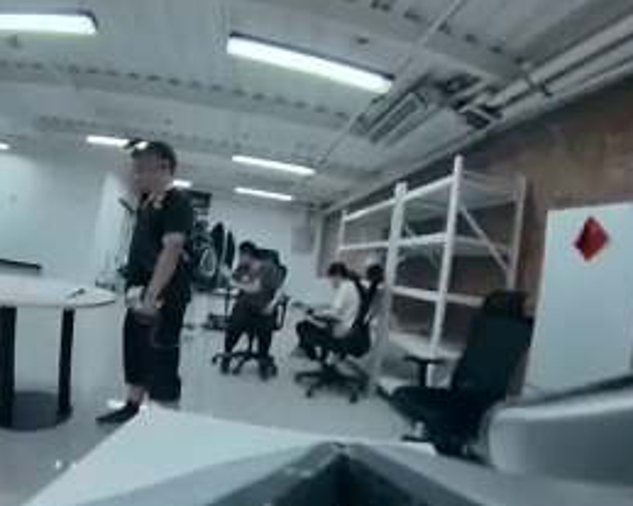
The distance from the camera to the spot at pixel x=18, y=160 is 382 cm.
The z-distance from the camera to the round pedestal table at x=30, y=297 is 145 cm.
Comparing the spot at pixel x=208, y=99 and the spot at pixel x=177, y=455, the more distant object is the spot at pixel x=208, y=99.
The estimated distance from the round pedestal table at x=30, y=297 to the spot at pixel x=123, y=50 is 239 cm.
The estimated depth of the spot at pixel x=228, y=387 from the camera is 262 cm.
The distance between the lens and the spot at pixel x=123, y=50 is 277 cm.
